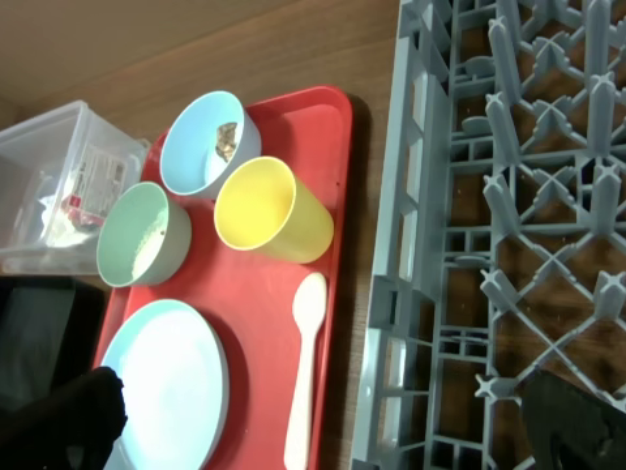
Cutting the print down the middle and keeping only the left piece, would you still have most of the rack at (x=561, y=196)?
no

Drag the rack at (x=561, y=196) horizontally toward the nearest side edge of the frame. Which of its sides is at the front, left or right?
right

